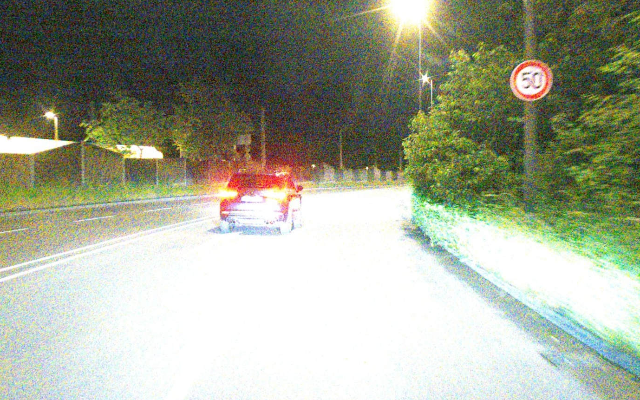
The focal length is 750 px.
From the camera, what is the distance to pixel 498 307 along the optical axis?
911 cm

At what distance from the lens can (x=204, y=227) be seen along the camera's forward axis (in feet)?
68.8

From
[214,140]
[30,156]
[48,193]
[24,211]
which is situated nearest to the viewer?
[24,211]

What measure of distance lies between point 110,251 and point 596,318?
32.5 ft

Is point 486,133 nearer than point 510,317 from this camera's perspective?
No

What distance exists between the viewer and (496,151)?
16.9 m

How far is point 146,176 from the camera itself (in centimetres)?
4279

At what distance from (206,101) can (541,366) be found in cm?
4614

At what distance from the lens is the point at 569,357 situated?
6698mm

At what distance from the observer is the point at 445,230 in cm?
1651

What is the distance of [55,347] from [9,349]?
37 centimetres

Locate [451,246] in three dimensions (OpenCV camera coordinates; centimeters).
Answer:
(270, 91, 1548)

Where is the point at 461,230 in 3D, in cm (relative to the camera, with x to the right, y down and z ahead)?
(276, 56, 1466)

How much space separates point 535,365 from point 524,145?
10656 mm

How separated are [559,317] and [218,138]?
145 feet

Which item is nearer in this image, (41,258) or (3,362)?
(3,362)

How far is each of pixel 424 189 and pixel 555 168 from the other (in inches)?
319

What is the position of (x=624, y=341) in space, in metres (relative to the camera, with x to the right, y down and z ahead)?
(2.51, 1.10, 6.21)

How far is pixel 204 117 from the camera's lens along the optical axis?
5039 centimetres

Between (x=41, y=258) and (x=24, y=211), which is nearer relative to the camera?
(x=41, y=258)

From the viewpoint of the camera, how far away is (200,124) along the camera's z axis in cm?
5189

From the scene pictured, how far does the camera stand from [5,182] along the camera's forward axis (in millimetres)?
30160

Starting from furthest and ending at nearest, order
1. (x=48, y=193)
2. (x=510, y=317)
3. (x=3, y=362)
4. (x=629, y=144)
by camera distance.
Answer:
(x=48, y=193), (x=629, y=144), (x=510, y=317), (x=3, y=362)
